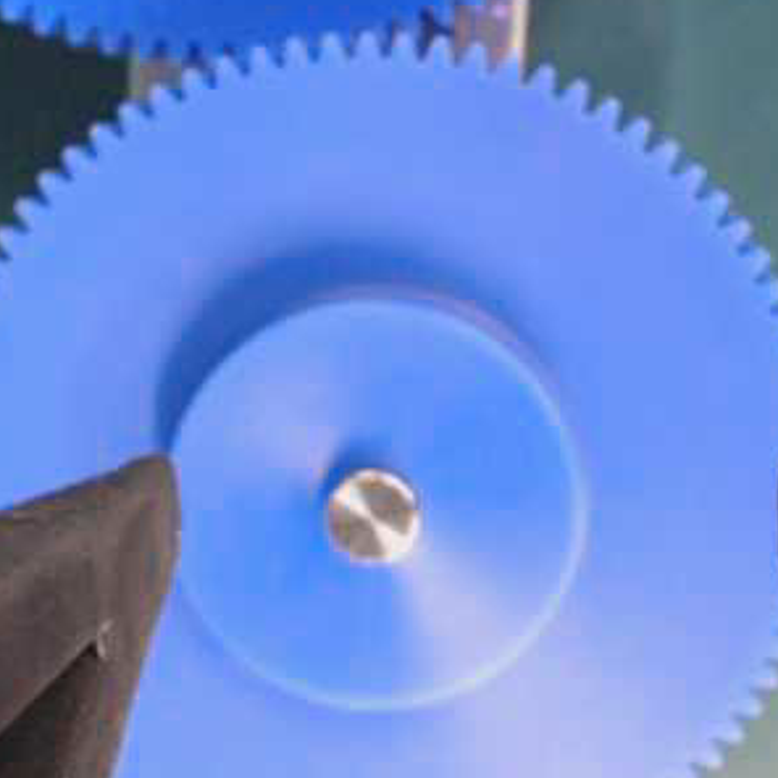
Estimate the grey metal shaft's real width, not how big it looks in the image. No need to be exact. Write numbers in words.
One centimetre.
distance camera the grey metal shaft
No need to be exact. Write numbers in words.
Nineteen centimetres.
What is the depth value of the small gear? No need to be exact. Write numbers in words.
Nineteen centimetres.
